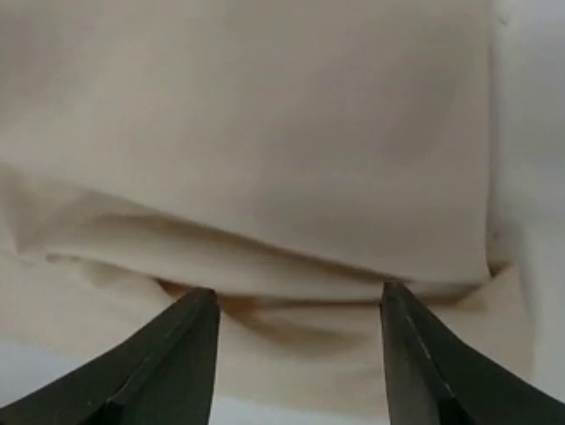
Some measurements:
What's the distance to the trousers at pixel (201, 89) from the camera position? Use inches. Somewhere near 8.5 inches.
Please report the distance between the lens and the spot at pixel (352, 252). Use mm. About 198 millimetres.
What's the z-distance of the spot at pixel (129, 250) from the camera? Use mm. 213 millimetres or so.
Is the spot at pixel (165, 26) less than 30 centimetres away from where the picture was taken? Yep.
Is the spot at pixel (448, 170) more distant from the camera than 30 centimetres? Nope.
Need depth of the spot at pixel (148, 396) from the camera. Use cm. The camera is 9.6 centimetres from the spot at pixel (148, 396).
